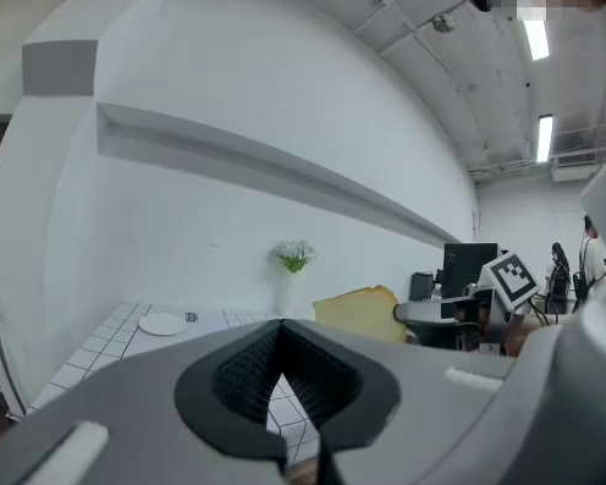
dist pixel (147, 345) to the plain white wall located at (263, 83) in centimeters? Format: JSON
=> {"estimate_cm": 105.7}
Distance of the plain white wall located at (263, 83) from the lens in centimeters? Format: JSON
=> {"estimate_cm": 65.3}
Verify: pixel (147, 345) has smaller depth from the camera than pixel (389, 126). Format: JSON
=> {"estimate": true}
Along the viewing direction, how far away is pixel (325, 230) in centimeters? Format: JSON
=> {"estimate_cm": 102.7}
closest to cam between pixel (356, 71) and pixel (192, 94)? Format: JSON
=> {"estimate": "pixel (192, 94)"}
